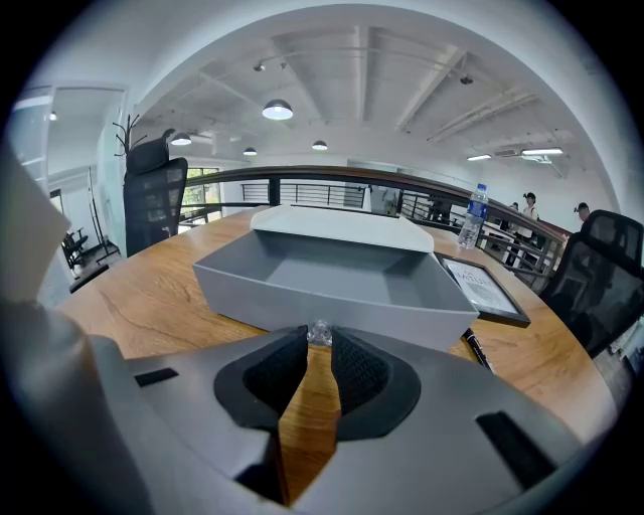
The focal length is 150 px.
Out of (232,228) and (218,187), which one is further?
(218,187)

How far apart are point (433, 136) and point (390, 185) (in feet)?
19.281

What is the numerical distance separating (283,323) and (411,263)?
0.632 ft

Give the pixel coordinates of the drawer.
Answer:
(333, 298)

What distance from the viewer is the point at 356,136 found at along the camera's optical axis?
447.9 centimetres

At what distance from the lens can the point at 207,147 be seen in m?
3.591

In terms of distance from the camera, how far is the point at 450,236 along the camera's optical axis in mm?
554

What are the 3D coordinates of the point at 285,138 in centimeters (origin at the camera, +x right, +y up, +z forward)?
(-144.0, 443.6, 484.9)

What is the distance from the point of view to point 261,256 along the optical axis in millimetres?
211

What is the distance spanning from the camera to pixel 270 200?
2.856ft

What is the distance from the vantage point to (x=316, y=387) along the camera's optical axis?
0.092m

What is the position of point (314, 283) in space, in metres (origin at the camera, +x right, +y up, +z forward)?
(-0.011, -0.036, 0.190)

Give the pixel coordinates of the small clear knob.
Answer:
(320, 332)

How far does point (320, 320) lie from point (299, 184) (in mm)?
6332

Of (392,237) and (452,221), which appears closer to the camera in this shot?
(392,237)

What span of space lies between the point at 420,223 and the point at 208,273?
0.928 meters

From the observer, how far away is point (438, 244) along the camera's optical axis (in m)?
0.429

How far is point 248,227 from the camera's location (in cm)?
40.9

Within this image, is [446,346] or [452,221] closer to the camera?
[446,346]
